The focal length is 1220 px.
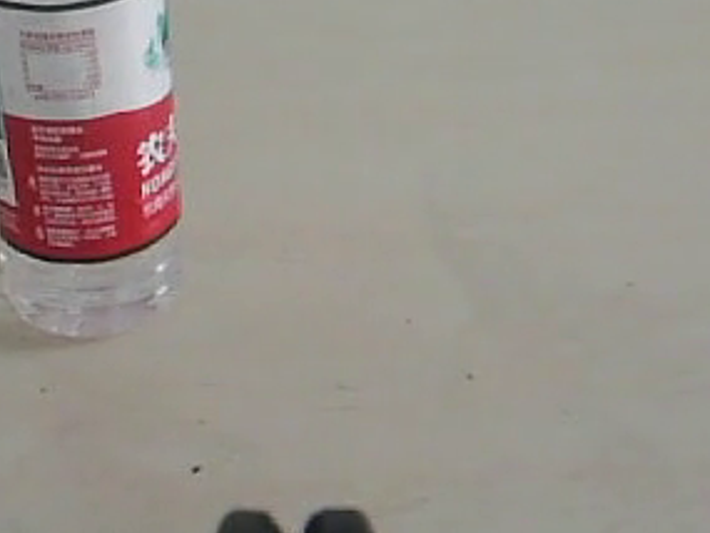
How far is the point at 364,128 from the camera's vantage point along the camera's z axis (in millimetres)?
550

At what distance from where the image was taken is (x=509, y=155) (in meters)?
0.54

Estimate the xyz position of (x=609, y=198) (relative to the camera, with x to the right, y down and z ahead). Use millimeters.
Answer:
(104, -28, 510)

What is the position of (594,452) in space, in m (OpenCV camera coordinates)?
(0.075, 0.058, 0.387)

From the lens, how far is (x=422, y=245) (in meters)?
0.48

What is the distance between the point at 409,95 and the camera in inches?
22.76

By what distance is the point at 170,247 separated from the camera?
16.62 inches

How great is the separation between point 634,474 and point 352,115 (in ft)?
0.79

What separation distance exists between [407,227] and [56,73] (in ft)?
0.57

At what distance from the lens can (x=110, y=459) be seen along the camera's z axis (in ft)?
1.23

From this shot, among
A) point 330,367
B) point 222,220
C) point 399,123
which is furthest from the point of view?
point 399,123

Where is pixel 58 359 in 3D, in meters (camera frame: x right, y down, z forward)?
(-0.100, 0.032, 0.412)

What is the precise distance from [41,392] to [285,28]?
292 millimetres

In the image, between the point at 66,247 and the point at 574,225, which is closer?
the point at 66,247

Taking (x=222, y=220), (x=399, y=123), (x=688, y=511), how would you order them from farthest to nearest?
1. (x=399, y=123)
2. (x=222, y=220)
3. (x=688, y=511)

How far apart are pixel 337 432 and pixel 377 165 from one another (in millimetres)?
166

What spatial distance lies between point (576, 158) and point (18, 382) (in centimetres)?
26.0

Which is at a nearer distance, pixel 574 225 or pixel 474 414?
pixel 474 414

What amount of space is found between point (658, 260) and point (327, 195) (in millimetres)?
133

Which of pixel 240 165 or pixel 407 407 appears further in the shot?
pixel 240 165

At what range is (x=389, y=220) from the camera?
1.606ft

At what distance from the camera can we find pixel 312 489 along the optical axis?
1.211 ft

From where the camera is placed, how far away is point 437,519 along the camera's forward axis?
362 millimetres
